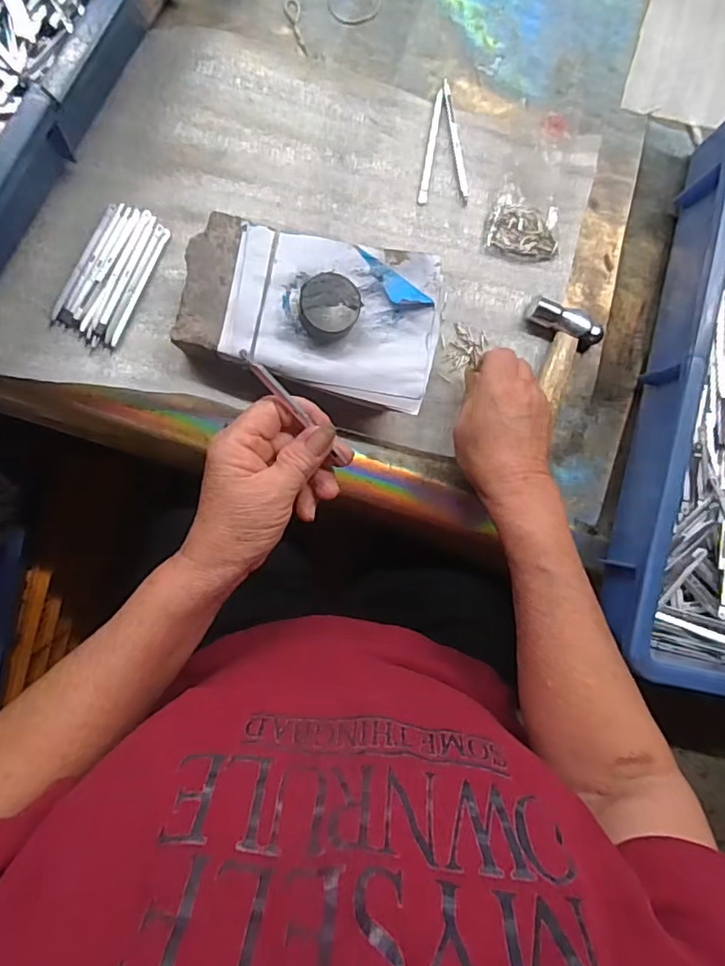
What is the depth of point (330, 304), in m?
0.35
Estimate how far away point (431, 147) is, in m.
0.43
